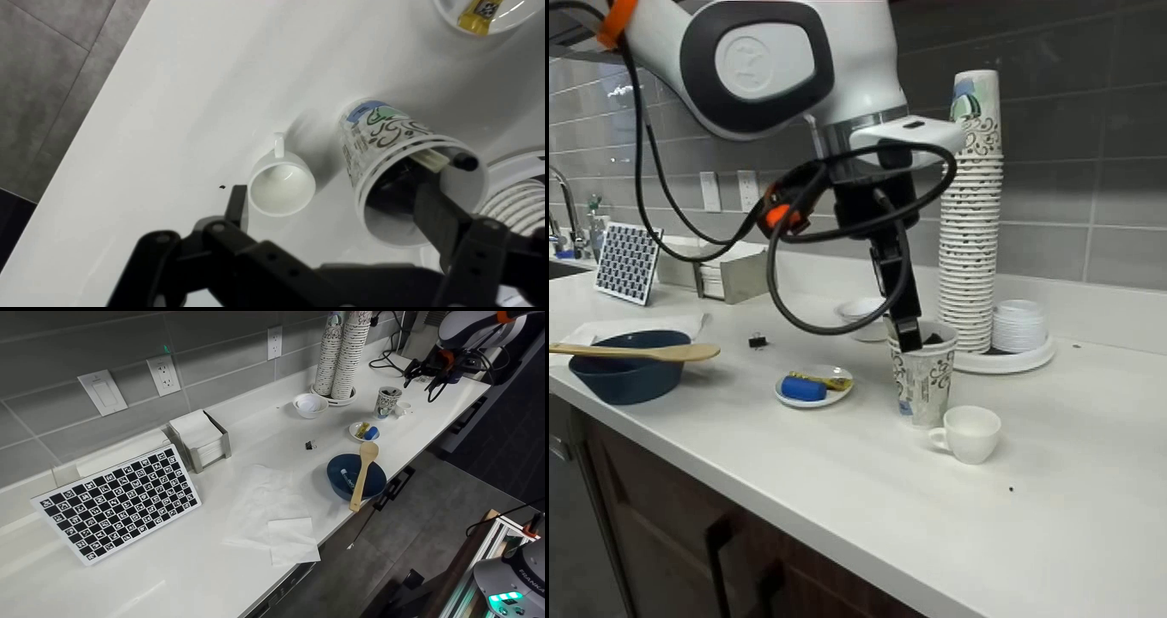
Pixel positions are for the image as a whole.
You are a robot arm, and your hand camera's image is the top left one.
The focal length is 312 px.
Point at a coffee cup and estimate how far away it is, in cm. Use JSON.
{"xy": [281, 187], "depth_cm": 32.4}
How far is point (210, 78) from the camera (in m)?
0.281
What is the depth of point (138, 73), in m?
0.274
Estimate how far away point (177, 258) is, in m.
0.105
